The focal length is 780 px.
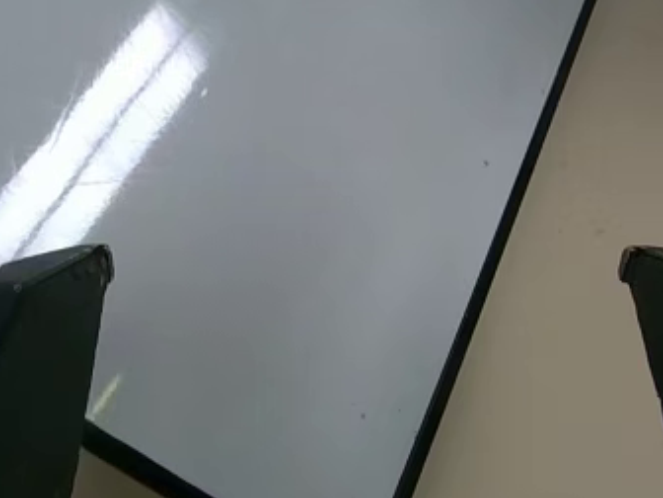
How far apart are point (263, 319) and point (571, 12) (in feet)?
0.58

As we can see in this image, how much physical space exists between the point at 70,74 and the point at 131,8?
0.086 feet

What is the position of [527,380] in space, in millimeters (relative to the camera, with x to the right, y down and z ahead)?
(54, 36, 219)

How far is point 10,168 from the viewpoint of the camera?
16.5 cm

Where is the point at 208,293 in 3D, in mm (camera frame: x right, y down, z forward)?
(-29, 10, 181)

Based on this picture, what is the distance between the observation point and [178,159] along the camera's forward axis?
0.19 metres

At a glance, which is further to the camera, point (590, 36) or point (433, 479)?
point (590, 36)

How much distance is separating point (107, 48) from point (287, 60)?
51 millimetres

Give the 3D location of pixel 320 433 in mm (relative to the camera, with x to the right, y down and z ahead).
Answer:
(-3, 43, 186)

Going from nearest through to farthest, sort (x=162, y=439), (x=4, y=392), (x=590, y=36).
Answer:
(x=4, y=392)
(x=162, y=439)
(x=590, y=36)

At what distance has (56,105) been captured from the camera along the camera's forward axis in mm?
175

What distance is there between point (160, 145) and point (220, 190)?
0.02 meters

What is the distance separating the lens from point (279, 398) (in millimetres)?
183

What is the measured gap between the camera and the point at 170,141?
18.8 cm

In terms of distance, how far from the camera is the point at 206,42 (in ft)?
0.66

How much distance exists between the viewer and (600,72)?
0.933 feet

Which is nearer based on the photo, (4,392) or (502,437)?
(4,392)

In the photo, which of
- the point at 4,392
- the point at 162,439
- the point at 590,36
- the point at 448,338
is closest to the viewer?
the point at 4,392

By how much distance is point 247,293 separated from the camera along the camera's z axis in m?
0.19

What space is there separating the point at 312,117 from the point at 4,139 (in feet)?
0.27

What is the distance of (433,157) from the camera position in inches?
9.21

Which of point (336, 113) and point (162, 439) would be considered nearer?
point (162, 439)
